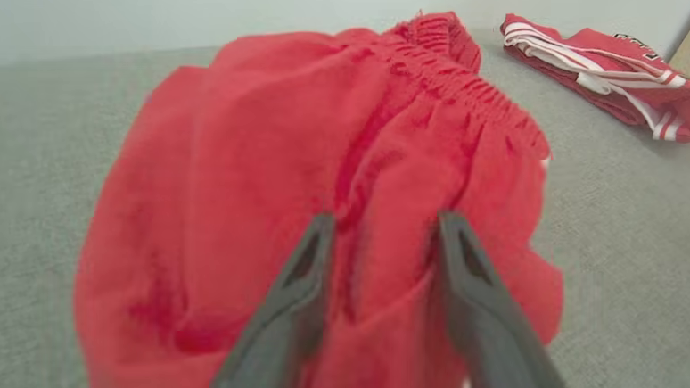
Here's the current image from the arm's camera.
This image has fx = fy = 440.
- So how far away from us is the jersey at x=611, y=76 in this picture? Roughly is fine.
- 32 cm.
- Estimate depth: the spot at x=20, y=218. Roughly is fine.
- 17 cm.
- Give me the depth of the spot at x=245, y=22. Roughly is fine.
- 49 cm.
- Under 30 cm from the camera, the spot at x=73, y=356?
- Yes.
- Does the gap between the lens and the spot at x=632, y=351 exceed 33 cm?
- No.
